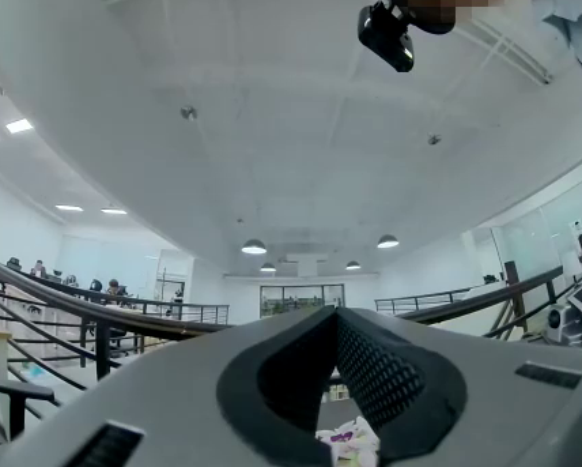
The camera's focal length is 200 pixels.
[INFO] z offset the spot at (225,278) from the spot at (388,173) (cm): 364
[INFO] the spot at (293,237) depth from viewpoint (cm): 707
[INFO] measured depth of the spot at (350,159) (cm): 353
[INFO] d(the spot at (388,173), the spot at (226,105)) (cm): 326
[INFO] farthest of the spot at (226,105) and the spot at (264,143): spot at (264,143)
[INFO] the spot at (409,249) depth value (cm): 538
